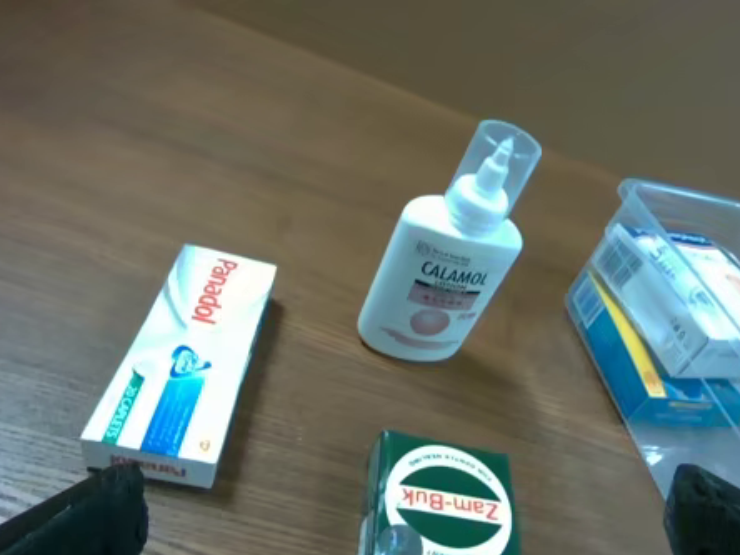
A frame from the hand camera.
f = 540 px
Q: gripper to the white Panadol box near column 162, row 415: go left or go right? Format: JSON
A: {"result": "left"}
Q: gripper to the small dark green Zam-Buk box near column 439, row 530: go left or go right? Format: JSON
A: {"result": "right"}
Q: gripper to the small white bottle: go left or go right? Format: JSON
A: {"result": "right"}
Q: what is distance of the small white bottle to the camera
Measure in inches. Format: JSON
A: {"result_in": 9.9}
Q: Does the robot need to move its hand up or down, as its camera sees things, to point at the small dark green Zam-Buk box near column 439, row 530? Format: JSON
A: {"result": "down"}
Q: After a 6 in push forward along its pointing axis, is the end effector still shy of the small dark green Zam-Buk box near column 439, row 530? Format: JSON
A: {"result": false}
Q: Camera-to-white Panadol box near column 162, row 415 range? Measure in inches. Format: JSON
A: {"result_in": 8.5}
